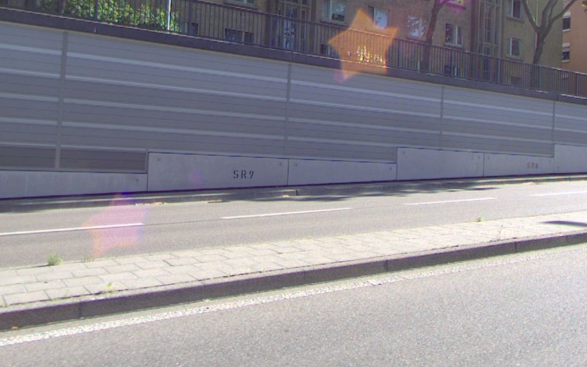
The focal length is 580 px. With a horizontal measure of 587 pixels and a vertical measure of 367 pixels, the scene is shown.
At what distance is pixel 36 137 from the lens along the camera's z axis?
40.8 ft

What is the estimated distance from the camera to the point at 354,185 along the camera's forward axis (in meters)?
16.5

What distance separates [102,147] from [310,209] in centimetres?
531

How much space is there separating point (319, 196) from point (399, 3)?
1022 inches

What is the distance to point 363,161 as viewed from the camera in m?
17.4

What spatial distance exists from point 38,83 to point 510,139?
16.1 metres

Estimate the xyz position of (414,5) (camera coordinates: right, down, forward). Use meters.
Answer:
(7.86, -11.13, 36.94)

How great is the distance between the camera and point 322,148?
16.7 m

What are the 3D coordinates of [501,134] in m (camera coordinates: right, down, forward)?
(7.46, -1.70, 21.00)

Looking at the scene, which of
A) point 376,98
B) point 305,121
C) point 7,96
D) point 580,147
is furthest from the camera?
point 580,147

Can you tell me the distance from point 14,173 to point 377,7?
27751mm

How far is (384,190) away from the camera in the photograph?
15.5 metres

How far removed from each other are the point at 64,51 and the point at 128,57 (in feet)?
4.78

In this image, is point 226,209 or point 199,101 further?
point 199,101

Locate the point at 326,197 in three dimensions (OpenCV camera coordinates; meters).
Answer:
(0.77, 0.29, 13.57)

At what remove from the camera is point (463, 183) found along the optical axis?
1835 cm

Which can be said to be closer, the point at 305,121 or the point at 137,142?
the point at 137,142

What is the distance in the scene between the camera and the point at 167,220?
9511 millimetres

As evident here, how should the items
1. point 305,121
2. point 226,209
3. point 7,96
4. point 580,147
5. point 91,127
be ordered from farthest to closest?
point 580,147 → point 305,121 → point 91,127 → point 7,96 → point 226,209

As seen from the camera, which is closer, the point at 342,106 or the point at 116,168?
the point at 116,168

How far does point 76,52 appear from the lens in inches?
502

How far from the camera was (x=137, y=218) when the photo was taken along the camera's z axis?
9.79 meters

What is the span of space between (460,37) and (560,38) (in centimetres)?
1953
